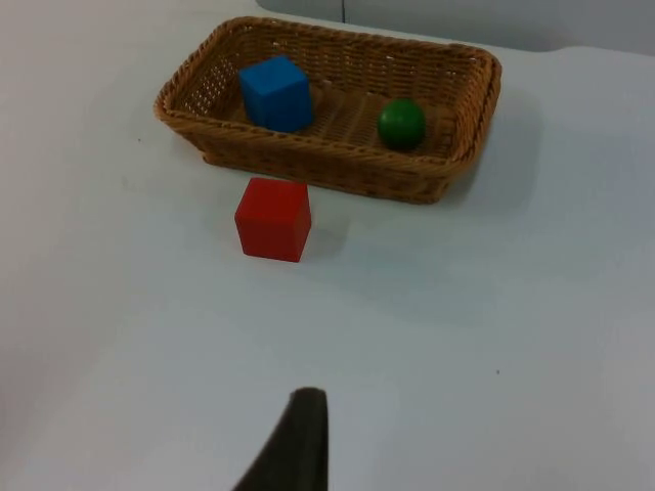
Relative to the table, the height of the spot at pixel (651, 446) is 0.0 cm.
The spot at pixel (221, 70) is 4.0 cm above the table.
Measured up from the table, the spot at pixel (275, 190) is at 4.9 cm.
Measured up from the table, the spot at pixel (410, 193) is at 1.7 cm.
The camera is 39.1 cm above the table.
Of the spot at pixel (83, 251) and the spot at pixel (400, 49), the spot at pixel (400, 49) is higher.
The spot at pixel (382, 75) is 3.3 cm above the table.
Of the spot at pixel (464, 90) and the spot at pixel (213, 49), the spot at pixel (213, 49) is higher.
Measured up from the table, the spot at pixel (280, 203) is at 4.9 cm.
